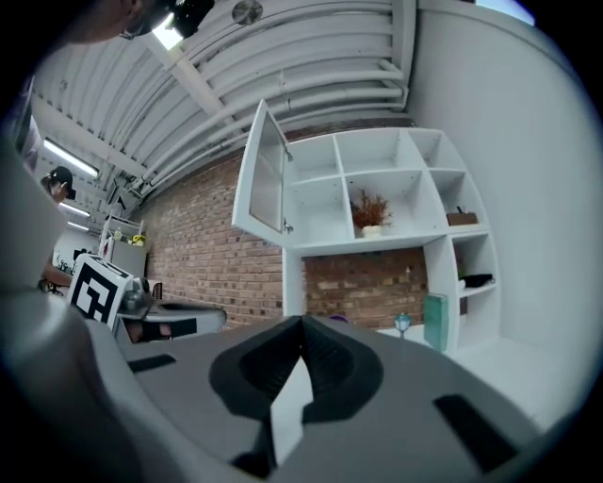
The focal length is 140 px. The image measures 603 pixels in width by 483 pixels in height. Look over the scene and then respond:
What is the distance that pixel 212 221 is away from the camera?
116.8cm

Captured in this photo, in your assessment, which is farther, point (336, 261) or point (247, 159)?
point (336, 261)

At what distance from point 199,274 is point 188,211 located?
0.762 m

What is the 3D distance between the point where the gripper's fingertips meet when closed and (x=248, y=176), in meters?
0.405

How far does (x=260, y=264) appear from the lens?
94.6 centimetres

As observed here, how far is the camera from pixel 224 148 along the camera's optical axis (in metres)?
1.379

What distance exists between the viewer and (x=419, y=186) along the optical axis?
1.819 ft

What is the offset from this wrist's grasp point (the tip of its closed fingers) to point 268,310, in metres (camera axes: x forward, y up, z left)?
(0.753, -0.383, 0.214)

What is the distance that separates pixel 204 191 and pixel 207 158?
560 millimetres

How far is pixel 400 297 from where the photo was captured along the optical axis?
0.682 metres

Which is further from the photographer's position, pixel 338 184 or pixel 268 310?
pixel 268 310

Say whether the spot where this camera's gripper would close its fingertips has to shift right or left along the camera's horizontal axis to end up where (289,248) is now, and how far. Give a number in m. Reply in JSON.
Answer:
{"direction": "left", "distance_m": 0.050}

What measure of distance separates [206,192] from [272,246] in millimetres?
1052

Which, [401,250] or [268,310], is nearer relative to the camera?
[401,250]

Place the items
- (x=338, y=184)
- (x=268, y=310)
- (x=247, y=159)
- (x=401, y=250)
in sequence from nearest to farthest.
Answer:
(x=247, y=159), (x=338, y=184), (x=401, y=250), (x=268, y=310)

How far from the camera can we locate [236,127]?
3.481 feet

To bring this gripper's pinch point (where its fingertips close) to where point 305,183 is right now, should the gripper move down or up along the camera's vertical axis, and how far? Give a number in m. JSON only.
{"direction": "up", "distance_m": 0.342}

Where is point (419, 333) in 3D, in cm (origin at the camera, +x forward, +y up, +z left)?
(54.3, -46.9, -60.7)

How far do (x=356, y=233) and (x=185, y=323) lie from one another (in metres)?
0.757

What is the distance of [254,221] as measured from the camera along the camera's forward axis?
1.307 ft

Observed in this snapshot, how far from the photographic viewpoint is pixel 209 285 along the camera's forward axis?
102.5 centimetres

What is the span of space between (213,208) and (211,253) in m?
0.434

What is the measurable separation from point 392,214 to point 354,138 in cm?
49.1

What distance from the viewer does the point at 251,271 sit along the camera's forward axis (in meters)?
0.953

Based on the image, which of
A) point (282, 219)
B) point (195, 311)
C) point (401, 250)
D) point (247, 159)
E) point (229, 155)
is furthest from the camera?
point (229, 155)

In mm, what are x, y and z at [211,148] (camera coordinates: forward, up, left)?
(1249, 1056, 1019)

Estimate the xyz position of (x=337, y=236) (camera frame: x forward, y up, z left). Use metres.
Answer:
(0.782, 0.040, -0.194)
